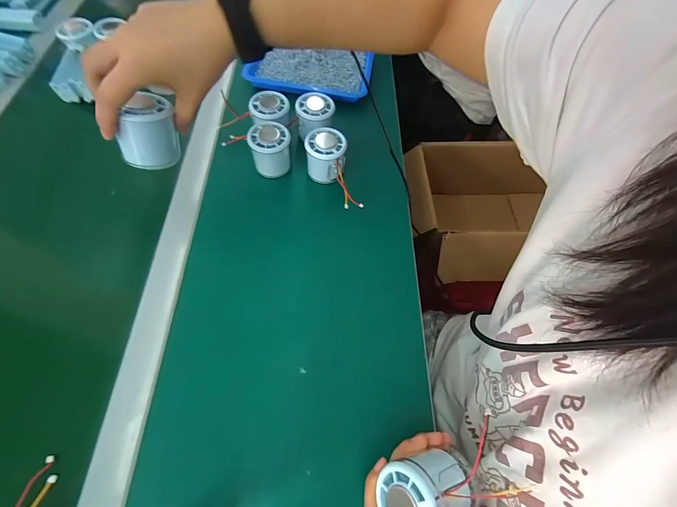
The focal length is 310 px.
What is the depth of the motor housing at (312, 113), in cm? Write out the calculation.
Edge pixels: (303, 94), (303, 141)
True size ≈ 7.3 cm
Apparent size = 141 − 94 = 47 px
Depth = focal length × true size ÷ apparent size = 310 × 7.3 ÷ 47 = 48.1 cm
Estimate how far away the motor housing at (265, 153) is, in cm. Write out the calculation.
Edge pixels: (267, 121), (267, 178)
True size ≈ 8.2 cm
Apparent size = 178 − 121 = 57 px
Depth = focal length × true size ÷ apparent size = 310 × 8.2 ÷ 57 = 44.6 cm
